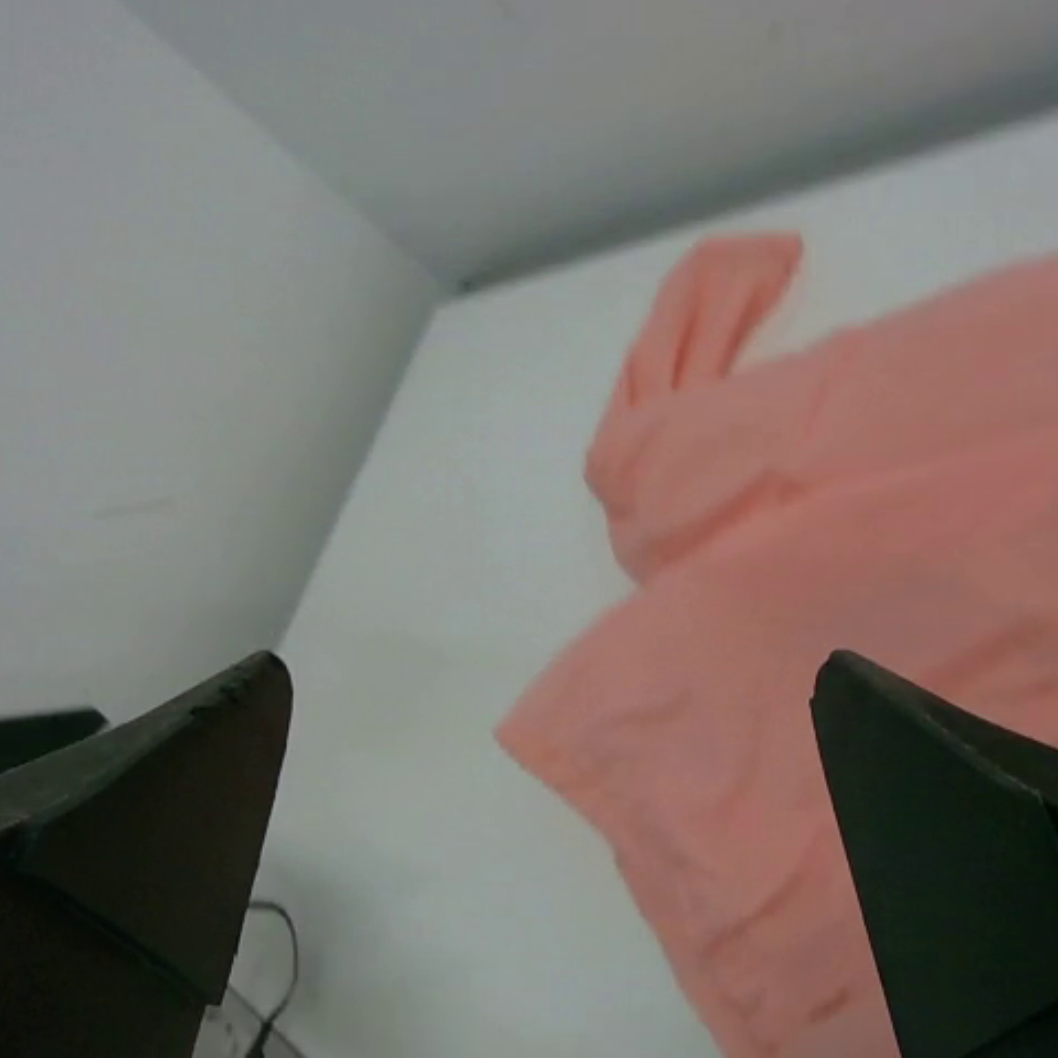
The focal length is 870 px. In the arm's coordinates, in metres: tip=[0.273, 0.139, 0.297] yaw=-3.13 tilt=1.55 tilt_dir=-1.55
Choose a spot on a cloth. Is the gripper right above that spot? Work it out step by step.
Cloth: at (988, 494)
Going straight down, the gripper lands at: (1040, 968)
Error right in the image ≈ 0.049 m (measured in the arm's xy plane; from this camera angle, the point appears left of the landing spot)
Error up in the image ≈ 0.194 m
Image right, in the arm's axes = (cos(yaw), sin(yaw)) = (cos(-3.13), sin(-3.13)) = (-1.000, -0.012)
Image up, in the arm's axes = (-sin(yaw), cos(yaw)) = (0.012, -1.000)
Move = error right · image right + error up · image up = 0.049 · (-1.000, -0.012) + 0.194 · (0.012, -1.000) = (-0.047, -0.195) m
Target = tip + move = (0.273, 0.139) + (-0.047, -0.195) = (0.226, -0.056) m
Distance to move = √((-0.047)² + (-0.195)²) = 0.201 m
Lined up (within 0.02 m)? 0.201 ≥ 0.02, so no
